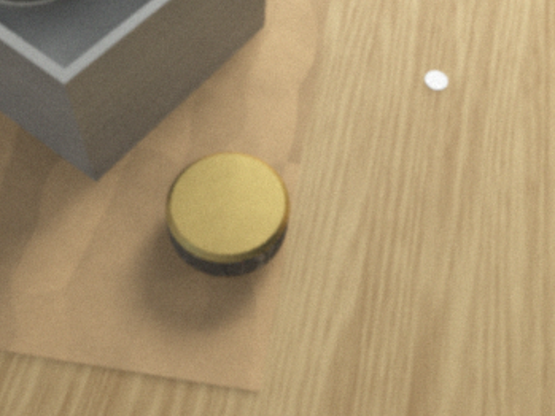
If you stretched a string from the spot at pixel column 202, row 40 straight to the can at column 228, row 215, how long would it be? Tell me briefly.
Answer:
Close to 5.6 inches.
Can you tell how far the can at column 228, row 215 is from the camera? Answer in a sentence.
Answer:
The can at column 228, row 215 sits about 19.2 inches away.
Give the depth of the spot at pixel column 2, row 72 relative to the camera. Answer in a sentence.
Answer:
The camera is 19.1 inches from the spot at pixel column 2, row 72.
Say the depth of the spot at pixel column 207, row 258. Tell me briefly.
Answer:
18.7 inches from the camera.
